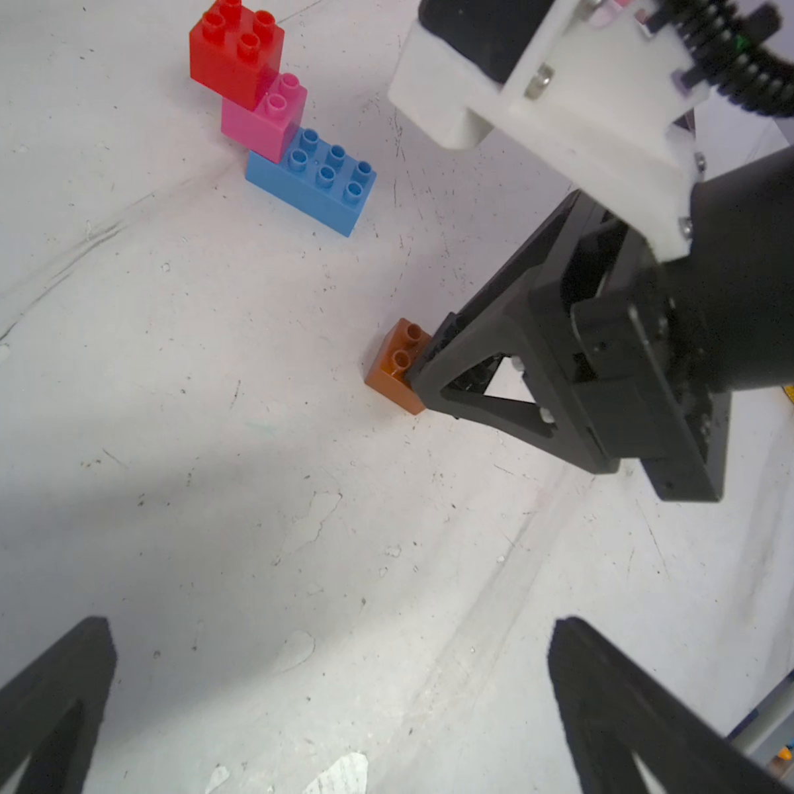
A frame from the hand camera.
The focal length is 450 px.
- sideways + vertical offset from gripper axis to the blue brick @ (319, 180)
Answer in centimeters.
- 1.0 cm to the left, then 7.5 cm up
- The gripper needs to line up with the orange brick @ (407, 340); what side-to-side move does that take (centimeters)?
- 3.4 cm to the right
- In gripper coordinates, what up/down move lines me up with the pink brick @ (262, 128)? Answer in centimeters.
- 9.7 cm up
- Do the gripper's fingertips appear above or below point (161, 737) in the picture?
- above
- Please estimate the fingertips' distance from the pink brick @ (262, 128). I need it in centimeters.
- 20.6 cm
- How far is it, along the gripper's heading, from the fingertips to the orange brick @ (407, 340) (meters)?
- 0.145 m
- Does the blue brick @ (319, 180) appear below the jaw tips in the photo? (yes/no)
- no
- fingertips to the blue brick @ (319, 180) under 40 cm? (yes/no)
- yes
